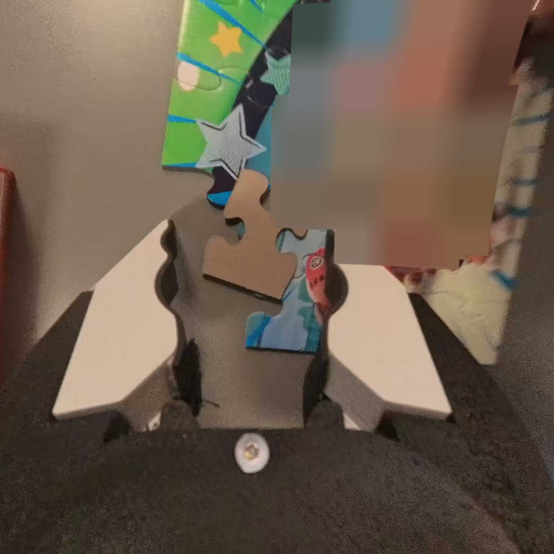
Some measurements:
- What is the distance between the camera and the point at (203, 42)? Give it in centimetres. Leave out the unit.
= 13.3
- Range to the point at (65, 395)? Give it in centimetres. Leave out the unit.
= 6.1
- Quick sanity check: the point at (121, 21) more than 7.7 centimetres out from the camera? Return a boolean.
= true
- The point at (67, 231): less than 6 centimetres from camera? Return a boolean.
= false
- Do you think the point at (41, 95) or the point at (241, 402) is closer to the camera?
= point at (41, 95)
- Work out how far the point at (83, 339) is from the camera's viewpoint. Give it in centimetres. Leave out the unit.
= 7.2
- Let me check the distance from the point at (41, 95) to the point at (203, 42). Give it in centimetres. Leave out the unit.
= 8.0
